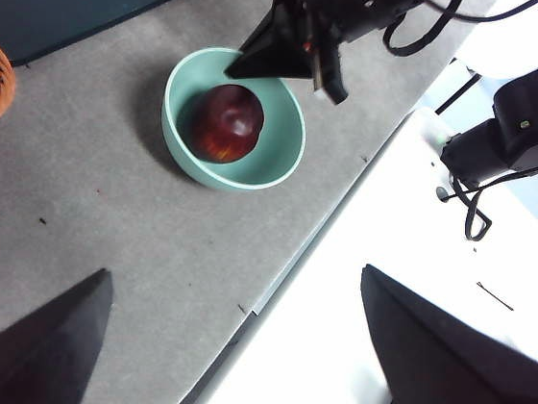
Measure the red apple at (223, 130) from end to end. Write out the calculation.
True size ≈ 6.3 cm
Opposite edges: (215, 161), (236, 84)
Apparent size = √((236 - 215)² + (161 - 84)²) = 80 px
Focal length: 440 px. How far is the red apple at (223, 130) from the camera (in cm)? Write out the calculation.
Distance from the camera = focal length · true size / apparent size = 440 · 6.3 / 80 = 34.6 cm
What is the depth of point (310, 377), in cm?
34.5
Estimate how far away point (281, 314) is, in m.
0.355
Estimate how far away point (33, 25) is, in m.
0.343
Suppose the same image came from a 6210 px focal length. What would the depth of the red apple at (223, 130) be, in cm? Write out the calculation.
Distance from the camera = focal length · true size / apparent size = 6210 · 6.3 / 80 = 489.0 cm
